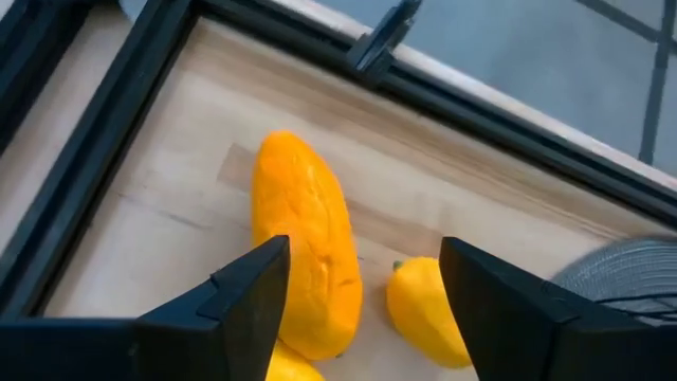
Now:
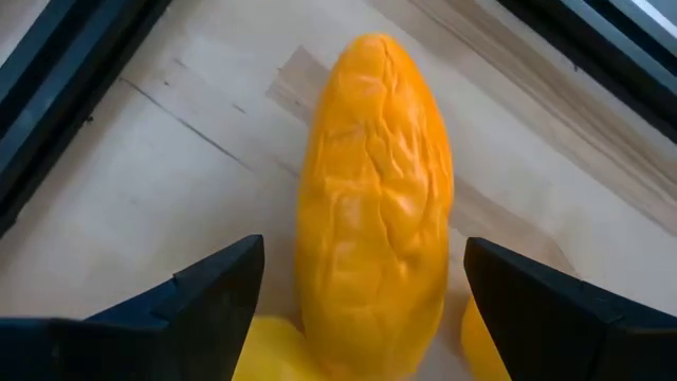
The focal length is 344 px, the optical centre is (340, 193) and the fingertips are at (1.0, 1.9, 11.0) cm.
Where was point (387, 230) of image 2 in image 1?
[309, 246]
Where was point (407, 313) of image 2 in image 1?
[334, 293]
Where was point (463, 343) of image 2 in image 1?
[391, 313]
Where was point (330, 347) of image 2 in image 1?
[292, 328]
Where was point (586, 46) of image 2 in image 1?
[419, 104]
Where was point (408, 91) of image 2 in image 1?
[304, 160]
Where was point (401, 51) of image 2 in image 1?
[295, 138]
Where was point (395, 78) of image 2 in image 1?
[294, 157]
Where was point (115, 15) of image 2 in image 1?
[105, 152]
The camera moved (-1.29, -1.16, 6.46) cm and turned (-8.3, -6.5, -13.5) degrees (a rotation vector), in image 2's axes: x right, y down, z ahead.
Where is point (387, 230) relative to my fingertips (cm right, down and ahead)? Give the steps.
In image 1: (309, 246)
Lens distortion: small
Corrected for the turn = (309, 246) rotated by (8.3, 6.5, 13.5) degrees = (342, 192)
Shift in x = 342 - 387 = -45 px
Pixels from centre = 342 - 340 = 2 px
Depth = (focal length · move right - pixels from centre · move ahead) / shift = (344 · (-1.29) - 2 · 6.46) / (-45) = (-443.76 - 12.92) / (-45) = -456.68 / (-45) = 10.1 cm
Right of the camera = (x - centre x) · depth / focal length = (387 - 340) · 10.1 / 344 = 1.4 cm
Down from the camera = (y - centre y) · depth / focal length = (230 - 193) · 10.1 / 344 = 1.1 cm
From the fingertips = (right, down, depth) - fingertips = (1.4, 1.1, 10.1) - (1.0, 1.9, 11.0) = (0.4, -0.8, -0.9) cm
If I closed now, would that point be between the fingertips? maybe
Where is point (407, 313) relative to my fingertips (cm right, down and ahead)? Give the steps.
In image 1: (334, 293)
Lens distortion: small
Corrected for the turn = (334, 293) rotated by (8.3, 6.5, 13.5) degrees = (356, 242)
Shift in y = 242 - 313 = -71 px
Pixels from centre = 242 - 193 = 49 px
Depth = (focal length · move down - pixels from centre · move ahead) / shift = (344 · (-1.16) - 49 · 6.46) / (-71) = (-399.04 - 316.54) / (-71) = -715.58 / (-71) = 10.1 cm
Right of the camera = (x - centre x) · depth / focal length = (407 - 340) · 10.1 / 344 = 2.0 cm
Down from the camera = (y - centre y) · depth / focal length = (313 - 193) · 10.1 / 344 = 3.5 cm
From the fingertips = (right, down, depth) - fingertips = (2.0, 3.5, 10.1) - (1.0, 1.9, 11.0) = (1.0, 1.6, -0.9) cm
If I closed now, would that point be between the fingertips? maybe
